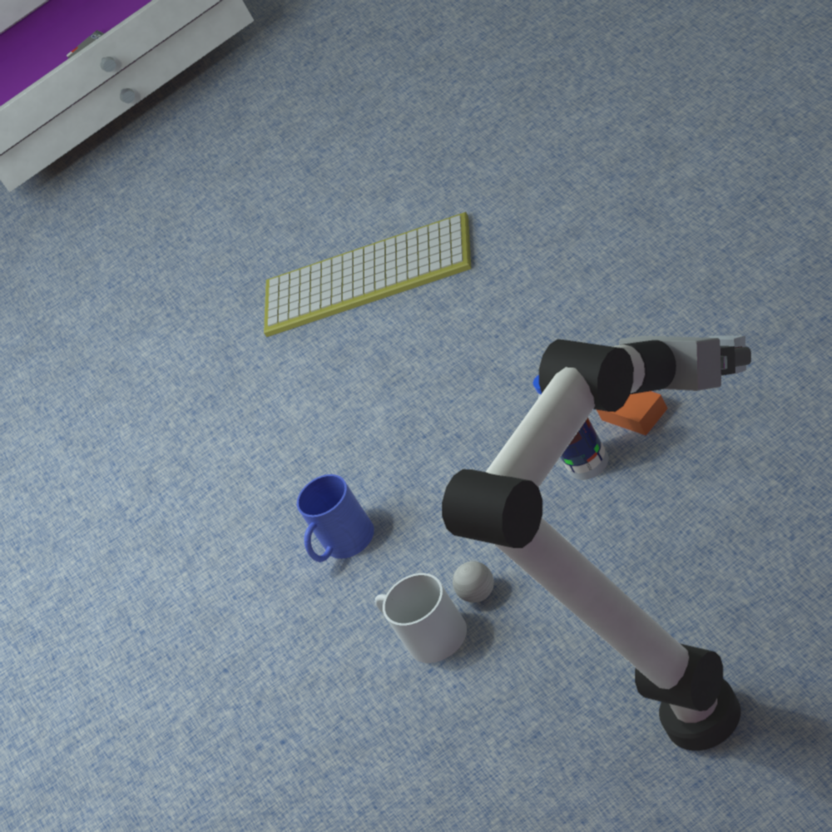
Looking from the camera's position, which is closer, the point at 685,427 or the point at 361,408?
the point at 685,427

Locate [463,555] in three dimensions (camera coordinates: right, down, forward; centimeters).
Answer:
(6.7, 19.6, 341.7)

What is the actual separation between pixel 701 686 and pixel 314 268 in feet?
4.182

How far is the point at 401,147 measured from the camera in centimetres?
412.9

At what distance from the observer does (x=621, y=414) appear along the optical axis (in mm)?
3435

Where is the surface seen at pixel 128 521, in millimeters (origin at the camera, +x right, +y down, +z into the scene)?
(-445, 163, 3761)

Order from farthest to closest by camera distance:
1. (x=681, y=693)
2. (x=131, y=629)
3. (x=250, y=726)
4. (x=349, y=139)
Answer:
(x=349, y=139), (x=131, y=629), (x=250, y=726), (x=681, y=693)

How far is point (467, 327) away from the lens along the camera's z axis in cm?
374.4

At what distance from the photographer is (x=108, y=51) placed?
429.7 cm

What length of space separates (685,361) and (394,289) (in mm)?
1081

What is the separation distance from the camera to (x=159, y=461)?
3829 millimetres

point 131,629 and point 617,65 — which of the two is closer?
point 131,629

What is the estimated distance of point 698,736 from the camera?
2.996 meters

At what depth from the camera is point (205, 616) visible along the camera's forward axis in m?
3.547

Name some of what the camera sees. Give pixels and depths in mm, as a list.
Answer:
- block [637,413]: 3423 mm

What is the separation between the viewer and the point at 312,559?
3536 mm

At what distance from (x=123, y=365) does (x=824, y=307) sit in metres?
1.216

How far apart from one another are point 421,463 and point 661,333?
40.0 cm
